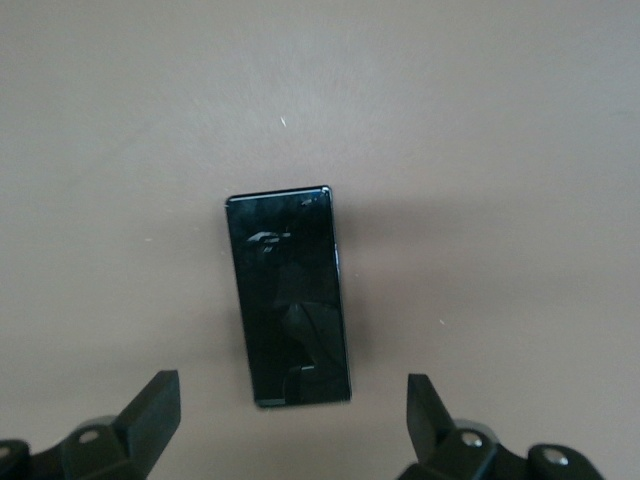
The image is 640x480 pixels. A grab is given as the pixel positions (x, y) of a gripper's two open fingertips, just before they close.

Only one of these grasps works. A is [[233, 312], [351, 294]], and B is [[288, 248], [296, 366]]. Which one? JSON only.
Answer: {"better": "A", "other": "too_narrow"}

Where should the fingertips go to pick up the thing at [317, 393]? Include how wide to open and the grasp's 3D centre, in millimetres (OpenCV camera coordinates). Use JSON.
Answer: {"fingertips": [[228, 308], [354, 294]], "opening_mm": 90, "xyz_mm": [-22, 42, 274]}

